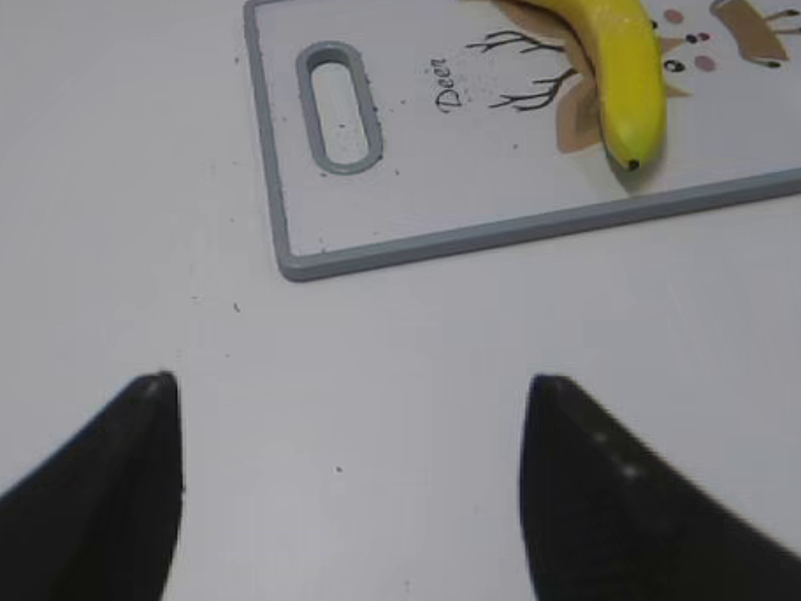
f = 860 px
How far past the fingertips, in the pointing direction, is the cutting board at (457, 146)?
14 inches.

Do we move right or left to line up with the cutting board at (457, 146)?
Right.

